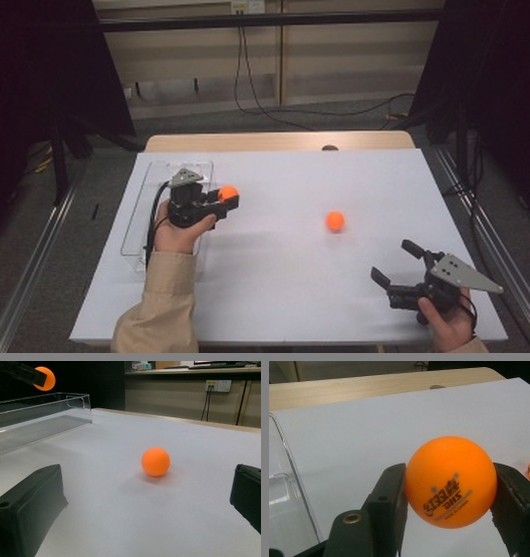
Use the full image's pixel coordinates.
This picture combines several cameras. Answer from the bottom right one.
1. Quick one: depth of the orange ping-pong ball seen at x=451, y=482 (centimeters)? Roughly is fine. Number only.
7
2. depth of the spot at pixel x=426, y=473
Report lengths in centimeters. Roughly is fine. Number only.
7
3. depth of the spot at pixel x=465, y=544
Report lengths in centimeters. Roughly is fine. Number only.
21
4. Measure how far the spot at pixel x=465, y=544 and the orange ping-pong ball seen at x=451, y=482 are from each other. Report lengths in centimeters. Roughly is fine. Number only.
17
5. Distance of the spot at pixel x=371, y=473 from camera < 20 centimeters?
no
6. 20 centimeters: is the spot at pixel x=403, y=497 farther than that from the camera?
no
